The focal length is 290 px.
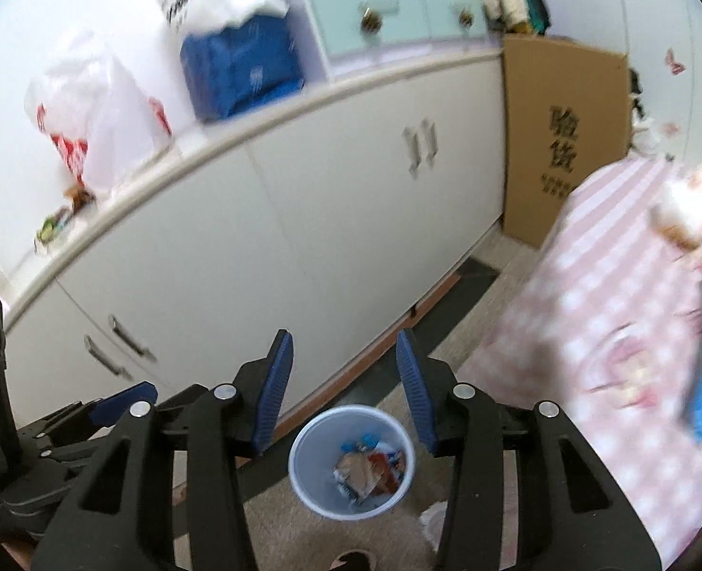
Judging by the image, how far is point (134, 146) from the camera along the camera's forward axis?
375mm

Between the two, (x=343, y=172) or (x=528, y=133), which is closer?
(x=343, y=172)

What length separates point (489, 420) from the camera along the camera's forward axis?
66mm

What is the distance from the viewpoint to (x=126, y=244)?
0.337 metres

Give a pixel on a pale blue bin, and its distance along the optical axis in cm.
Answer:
[350, 461], 67.4 cm

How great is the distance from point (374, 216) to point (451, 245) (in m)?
0.411

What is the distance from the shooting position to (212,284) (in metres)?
0.468

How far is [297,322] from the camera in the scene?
648mm

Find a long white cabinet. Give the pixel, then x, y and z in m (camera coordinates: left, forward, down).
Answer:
(295, 235), at (0.103, 0.534, -0.093)

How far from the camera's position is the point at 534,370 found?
0.513ft

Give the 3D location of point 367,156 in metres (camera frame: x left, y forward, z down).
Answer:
(-0.035, 0.553, -0.258)

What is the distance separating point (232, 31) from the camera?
1.200 ft

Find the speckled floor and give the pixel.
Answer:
(295, 540)

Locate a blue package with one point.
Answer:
(242,72)

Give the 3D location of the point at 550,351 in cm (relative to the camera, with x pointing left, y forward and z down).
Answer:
(-11.2, 13.6, 4.0)

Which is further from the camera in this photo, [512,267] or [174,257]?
[512,267]

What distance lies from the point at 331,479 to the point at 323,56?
1008 mm

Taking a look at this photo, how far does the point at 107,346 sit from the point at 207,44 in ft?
1.949

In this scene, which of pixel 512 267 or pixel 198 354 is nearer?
pixel 198 354

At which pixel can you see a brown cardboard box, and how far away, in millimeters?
(562, 134), 679 millimeters

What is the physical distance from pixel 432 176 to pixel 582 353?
0.683 metres

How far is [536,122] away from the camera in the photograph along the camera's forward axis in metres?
0.729
